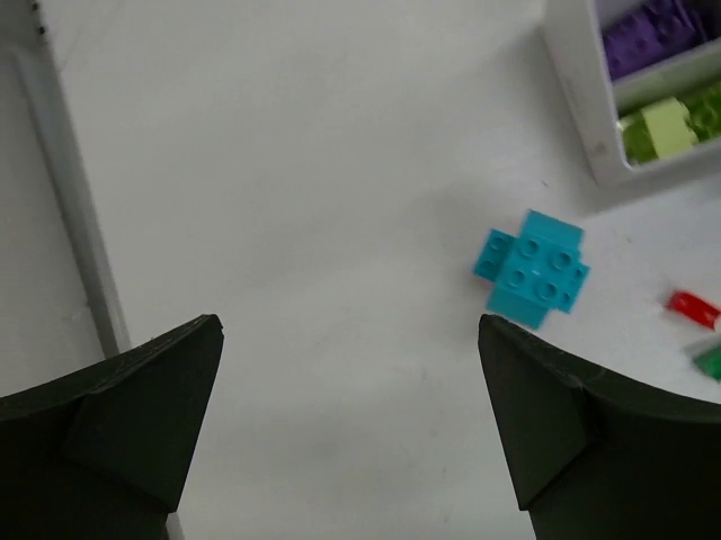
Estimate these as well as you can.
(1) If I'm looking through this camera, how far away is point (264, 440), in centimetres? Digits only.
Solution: 40.9
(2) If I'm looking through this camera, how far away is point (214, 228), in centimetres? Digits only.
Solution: 42.0
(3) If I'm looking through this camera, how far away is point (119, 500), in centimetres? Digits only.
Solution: 9.1
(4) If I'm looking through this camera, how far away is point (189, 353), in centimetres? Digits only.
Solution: 12.6
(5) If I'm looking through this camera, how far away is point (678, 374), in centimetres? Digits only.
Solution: 31.5
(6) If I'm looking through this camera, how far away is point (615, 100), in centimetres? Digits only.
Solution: 26.2
